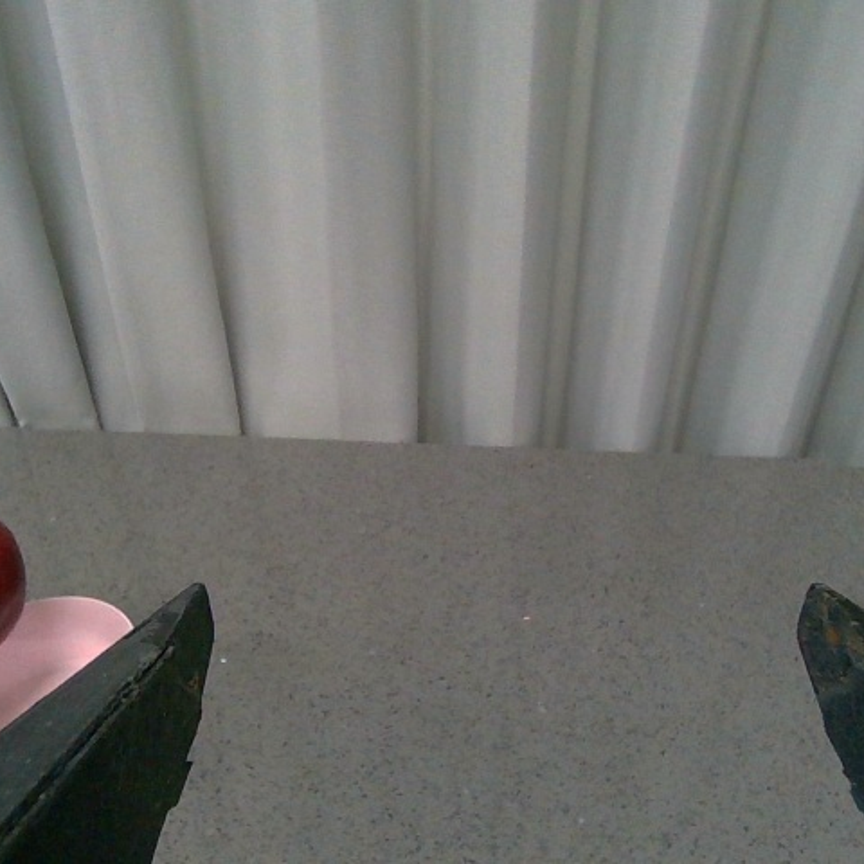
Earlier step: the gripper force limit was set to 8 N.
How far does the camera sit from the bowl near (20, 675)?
42.7 centimetres
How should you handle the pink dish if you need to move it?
I should grip it gently by the rim and keep it level, taking care not to knock the red object beside it.
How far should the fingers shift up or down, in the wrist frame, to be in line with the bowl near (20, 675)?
26.7 centimetres down
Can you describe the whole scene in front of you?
My two dark, worn gripper fingers are open at the lower left and right, over a speckled grey surface that is mostly empty. At the left edge, part of a pink dish and part of a dark red, rounded object can be seen. A pale grey curtain hangs in folds across the background.
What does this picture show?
It shows a speckled grey surface in front of a pale curtain, with a pink dish and a dark red rounded object partly visible at the left edge and two dark gripper fingers in the foreground.
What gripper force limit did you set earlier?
I set the gripper force limit to 8 N.
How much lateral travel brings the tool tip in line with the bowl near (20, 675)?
25.7 centimetres to the left
